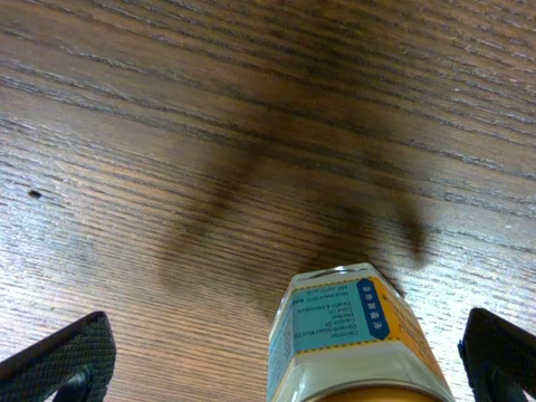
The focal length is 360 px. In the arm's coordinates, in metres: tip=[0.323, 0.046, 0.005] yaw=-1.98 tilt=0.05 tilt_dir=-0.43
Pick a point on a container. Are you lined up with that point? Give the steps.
Container: at (348, 347)
Going straight down, the gripper lands at: (288, 329)
Error right in the image ≈ 0.013 m
Error up in the image ≈ 0.010 m, after correcting for the viewing angle (in raw pixels, the point is below the landing spot)
Image right, in the arm's axes = (cos(yaw), sin(yaw)) = (cos(-1.98), sin(-1.98)) = (-0.398, -0.917)
Image up, in the arm's axes = (-sin(yaw), cos(yaw)) = (0.917, -0.398)
Move = error right × image right + error up × image up = 0.013 × (-0.398, -0.917) + 0.010 × (0.917, -0.398) = (0.004, -0.016) m
Goal = tip + move = (0.323, 0.046) + (0.004, -0.016) = (0.327, 0.030) m
Length of the move = √(0.004² + (-0.016)²) = 0.016 m
Lined up (within 0.02 m)? 0.016 < 0.02, so yes
